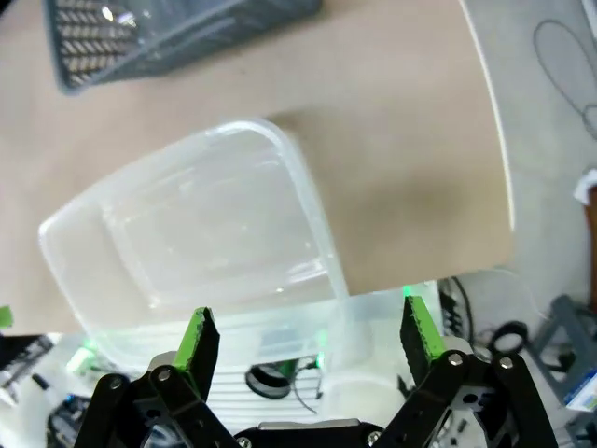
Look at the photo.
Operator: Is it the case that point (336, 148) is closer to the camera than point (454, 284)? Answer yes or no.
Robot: Yes
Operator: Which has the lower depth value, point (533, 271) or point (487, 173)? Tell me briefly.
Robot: Point (487, 173), I think.
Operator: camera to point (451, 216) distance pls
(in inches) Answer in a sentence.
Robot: It's about 12.4 inches away.
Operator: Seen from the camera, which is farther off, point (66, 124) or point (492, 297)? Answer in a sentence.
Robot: Point (492, 297) is deeper.
